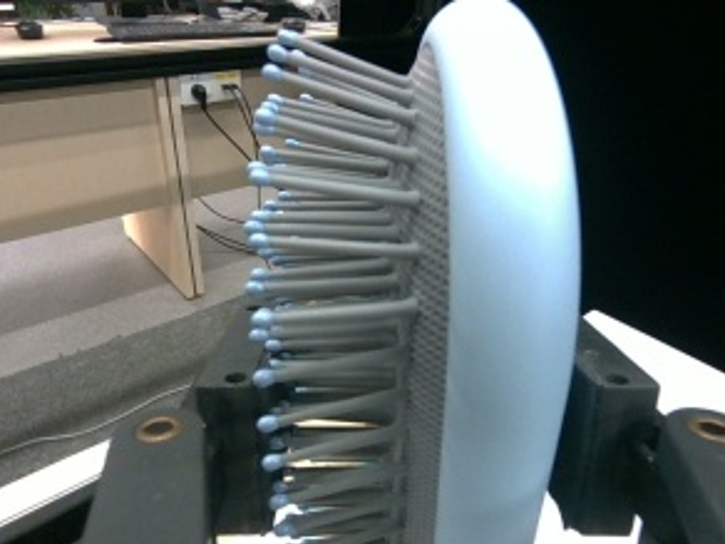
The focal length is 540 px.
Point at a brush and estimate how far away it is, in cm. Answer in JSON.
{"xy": [413, 229], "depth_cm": 8.0}
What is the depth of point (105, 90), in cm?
131.9
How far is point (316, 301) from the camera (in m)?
0.086
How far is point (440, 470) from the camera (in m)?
0.071
